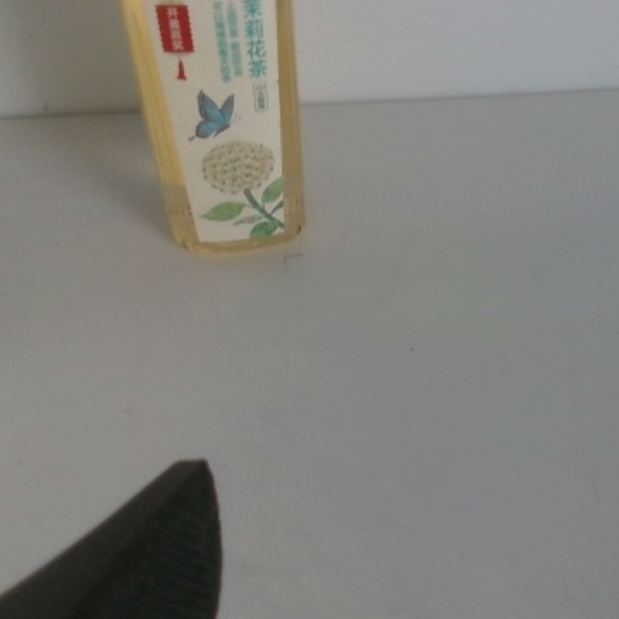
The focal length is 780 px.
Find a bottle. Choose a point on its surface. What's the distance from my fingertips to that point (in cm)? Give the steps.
Where the fingertips would meet: at (449, 512), depth ≈ 11.9 cm
Bottle: at (212, 45), depth ≈ 27.3 cm
Ahead = object depth - fingertip depth = 27.3 - 11.9 = 15.4 cm
Right of the fingertips ≈ -7.8 cm
Down from the fingertips ≈ -12.3 cm
Straight-line distance = √(ahead² + right² + down²) = √(15.4² + (-7.8)² + (-12.3)²) = 21.2 cm
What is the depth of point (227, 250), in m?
0.356
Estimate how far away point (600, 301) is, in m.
0.355
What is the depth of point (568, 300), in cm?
35.5
